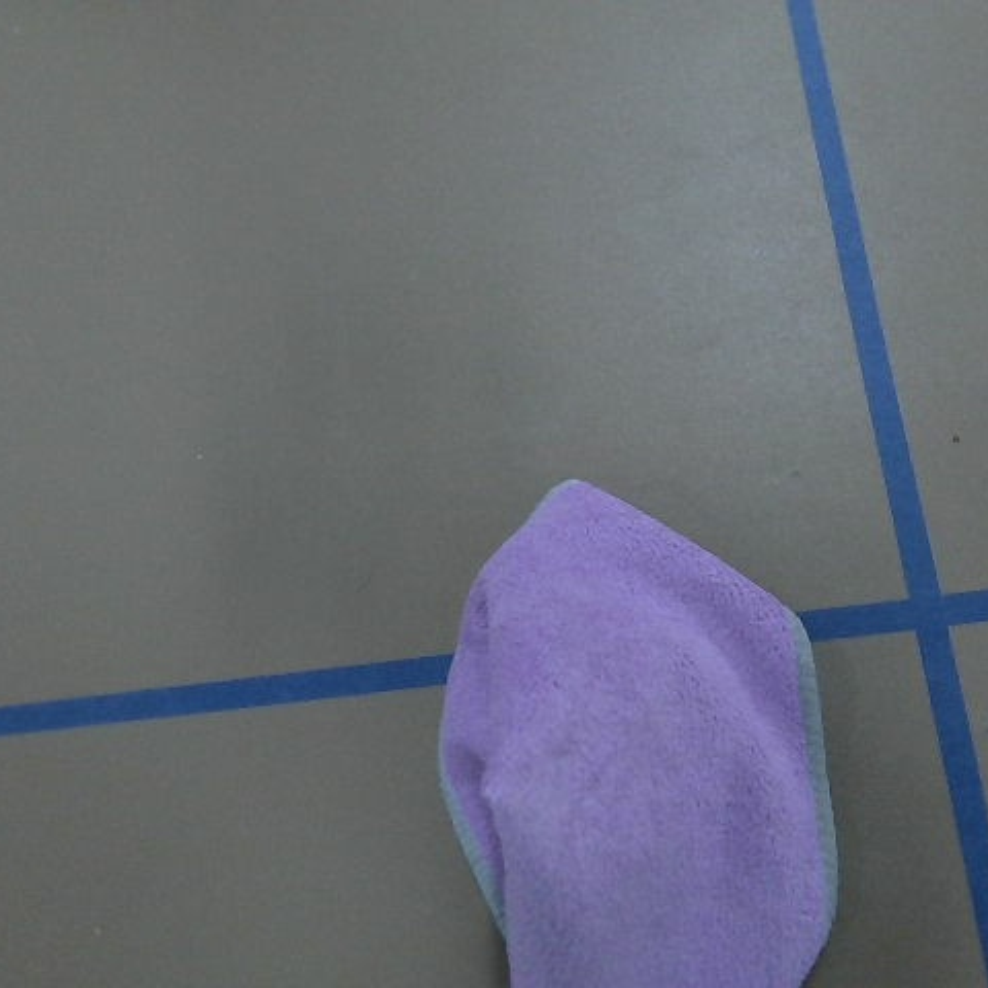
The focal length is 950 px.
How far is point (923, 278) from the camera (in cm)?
34.1
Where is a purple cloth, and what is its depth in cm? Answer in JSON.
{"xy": [634, 756], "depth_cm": 24.8}
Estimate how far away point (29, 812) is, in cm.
32.5
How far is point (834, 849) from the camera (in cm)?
28.3
